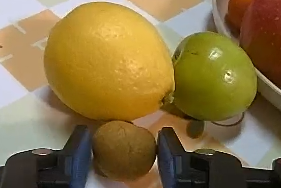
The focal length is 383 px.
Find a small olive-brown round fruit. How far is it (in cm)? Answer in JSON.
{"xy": [125, 149], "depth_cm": 14.9}
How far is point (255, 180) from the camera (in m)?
0.096
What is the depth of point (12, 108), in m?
0.190
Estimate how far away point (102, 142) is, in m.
0.154
